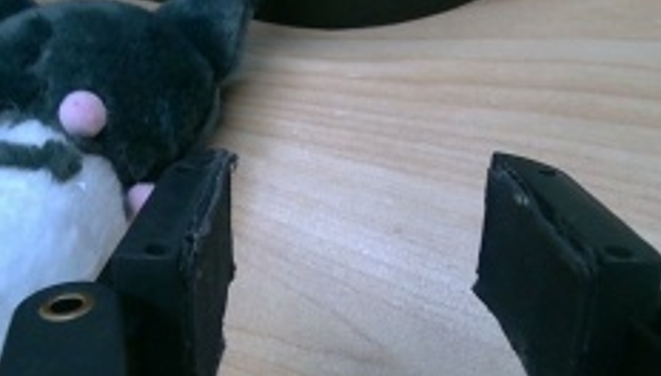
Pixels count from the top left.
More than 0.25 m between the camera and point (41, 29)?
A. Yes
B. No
B
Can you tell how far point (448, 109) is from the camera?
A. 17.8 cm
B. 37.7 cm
A
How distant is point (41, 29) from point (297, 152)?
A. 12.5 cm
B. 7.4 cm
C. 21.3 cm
B
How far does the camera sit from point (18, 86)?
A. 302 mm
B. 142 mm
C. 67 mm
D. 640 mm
B
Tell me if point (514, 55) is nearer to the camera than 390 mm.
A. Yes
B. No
A
